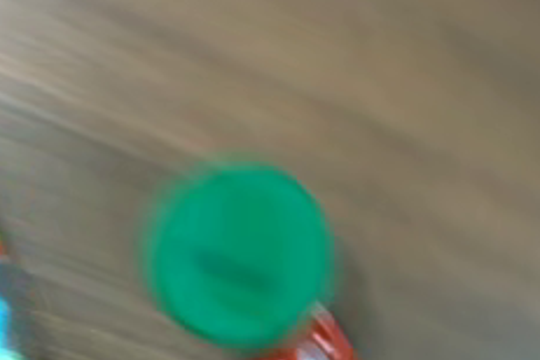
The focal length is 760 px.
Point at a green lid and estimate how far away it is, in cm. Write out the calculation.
Location: (237, 237)
Endpoints: (174, 188), (303, 317)
Size in the image = √((303 − 174)² + (317 − 188)²) = 182 px
Physical size ≈ 6.5 cm
Distance from the camera = focal length × physical size / size in the image = 760 × 6.5 / 182 = 27.1 cm
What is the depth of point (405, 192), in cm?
37.5
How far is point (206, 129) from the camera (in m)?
0.349
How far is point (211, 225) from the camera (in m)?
0.268
